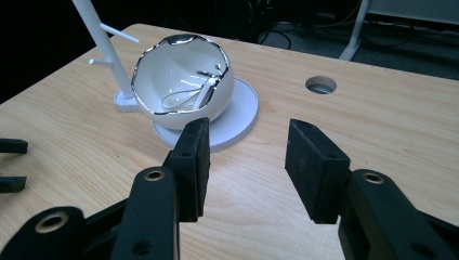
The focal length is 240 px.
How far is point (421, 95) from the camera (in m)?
0.350
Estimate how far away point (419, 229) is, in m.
0.051
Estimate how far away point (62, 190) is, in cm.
31.6
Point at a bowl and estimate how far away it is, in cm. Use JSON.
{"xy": [182, 83], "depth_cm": 36.1}
